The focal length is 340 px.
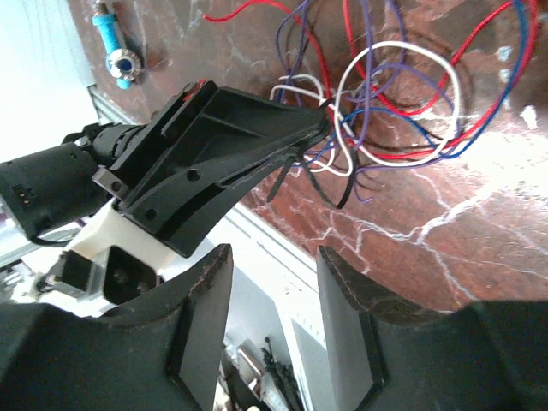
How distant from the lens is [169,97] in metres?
0.429

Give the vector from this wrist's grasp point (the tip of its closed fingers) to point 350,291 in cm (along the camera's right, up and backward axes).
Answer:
(2.5, -0.4, 6.0)

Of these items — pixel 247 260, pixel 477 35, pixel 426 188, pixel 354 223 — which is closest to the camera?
pixel 477 35

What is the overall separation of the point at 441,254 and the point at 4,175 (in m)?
0.290

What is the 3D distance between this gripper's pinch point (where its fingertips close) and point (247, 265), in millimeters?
331

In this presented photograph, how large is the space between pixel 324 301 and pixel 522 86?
0.128 metres

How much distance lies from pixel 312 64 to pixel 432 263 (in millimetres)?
158

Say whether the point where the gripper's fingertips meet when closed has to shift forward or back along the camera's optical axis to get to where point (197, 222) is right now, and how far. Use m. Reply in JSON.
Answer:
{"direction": "forward", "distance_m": 0.060}

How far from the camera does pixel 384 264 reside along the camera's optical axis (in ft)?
0.862

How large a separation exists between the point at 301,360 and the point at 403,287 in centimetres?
26.3

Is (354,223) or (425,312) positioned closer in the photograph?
(425,312)

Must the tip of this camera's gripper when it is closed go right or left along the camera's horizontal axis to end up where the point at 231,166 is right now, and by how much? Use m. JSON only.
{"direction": "left", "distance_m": 0.019}

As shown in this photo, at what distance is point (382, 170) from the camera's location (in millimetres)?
224

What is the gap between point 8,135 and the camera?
2.238 ft

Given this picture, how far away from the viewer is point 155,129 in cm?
20.3

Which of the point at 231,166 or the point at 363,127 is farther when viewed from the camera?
the point at 363,127

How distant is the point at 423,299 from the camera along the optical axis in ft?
0.815

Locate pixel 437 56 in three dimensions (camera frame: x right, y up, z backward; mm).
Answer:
(80, 76, -166)

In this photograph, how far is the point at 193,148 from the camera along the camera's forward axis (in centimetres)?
19.9

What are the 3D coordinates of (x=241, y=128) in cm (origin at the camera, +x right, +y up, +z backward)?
(-2.0, 4.5, -19.1)

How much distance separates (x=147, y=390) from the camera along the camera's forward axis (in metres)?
0.060

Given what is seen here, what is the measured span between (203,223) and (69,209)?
0.109 m

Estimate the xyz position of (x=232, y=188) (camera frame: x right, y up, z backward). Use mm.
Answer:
(-26, 11, -196)

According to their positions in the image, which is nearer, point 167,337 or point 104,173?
point 167,337

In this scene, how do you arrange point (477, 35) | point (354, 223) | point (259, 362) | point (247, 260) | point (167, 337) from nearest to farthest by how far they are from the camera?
point (167, 337) < point (477, 35) < point (354, 223) < point (247, 260) < point (259, 362)

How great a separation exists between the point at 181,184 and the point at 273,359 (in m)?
0.454

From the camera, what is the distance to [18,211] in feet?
0.722
